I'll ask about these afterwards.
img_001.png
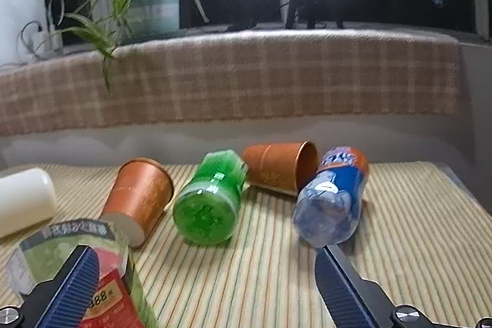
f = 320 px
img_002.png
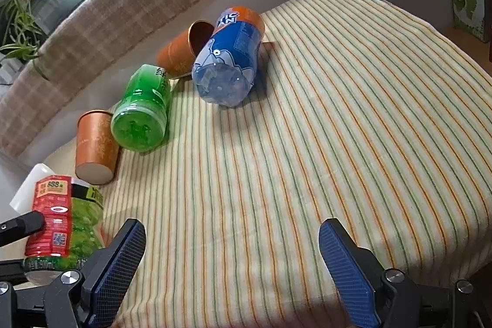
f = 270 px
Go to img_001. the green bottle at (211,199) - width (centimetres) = 6.0
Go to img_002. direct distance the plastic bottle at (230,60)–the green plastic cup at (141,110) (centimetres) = 11.2
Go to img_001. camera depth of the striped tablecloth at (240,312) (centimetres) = 23.9
